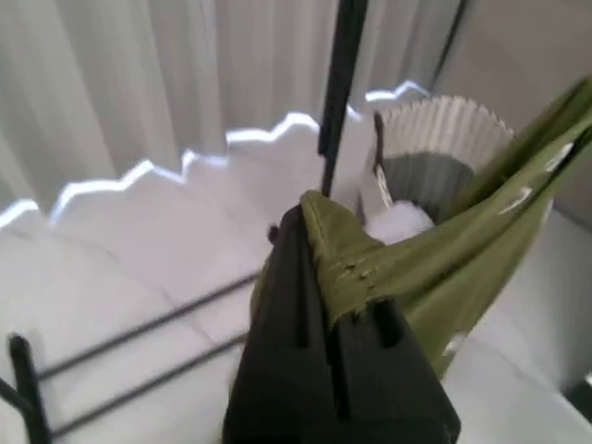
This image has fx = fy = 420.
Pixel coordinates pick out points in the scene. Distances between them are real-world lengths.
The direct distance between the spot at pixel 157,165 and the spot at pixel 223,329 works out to 0.63 m.
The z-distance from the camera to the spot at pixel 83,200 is 1.28 m.
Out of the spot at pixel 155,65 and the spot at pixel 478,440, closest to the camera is the spot at pixel 478,440.
